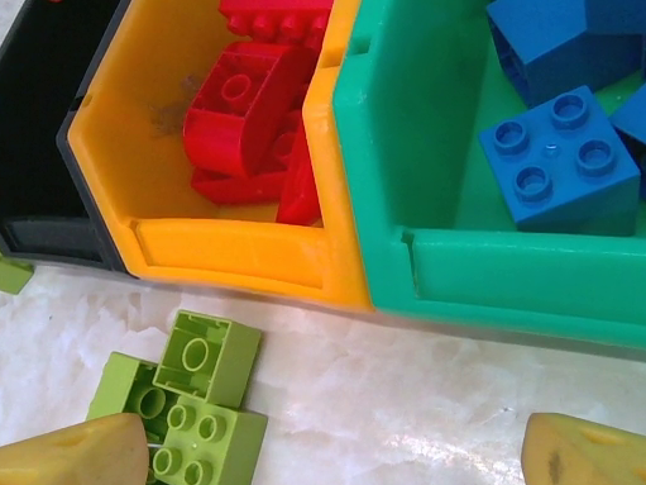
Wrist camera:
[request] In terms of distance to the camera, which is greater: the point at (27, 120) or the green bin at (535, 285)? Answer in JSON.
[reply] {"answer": "point at (27, 120)"}
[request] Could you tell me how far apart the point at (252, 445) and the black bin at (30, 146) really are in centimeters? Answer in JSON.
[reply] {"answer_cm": 22.0}
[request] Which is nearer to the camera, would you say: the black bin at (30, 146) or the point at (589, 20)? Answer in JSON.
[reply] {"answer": "point at (589, 20)"}
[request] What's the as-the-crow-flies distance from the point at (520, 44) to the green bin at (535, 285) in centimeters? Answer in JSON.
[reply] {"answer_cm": 8.3}
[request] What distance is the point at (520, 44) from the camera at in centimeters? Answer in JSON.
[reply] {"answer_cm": 15.9}
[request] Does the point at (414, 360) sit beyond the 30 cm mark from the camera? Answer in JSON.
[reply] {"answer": false}
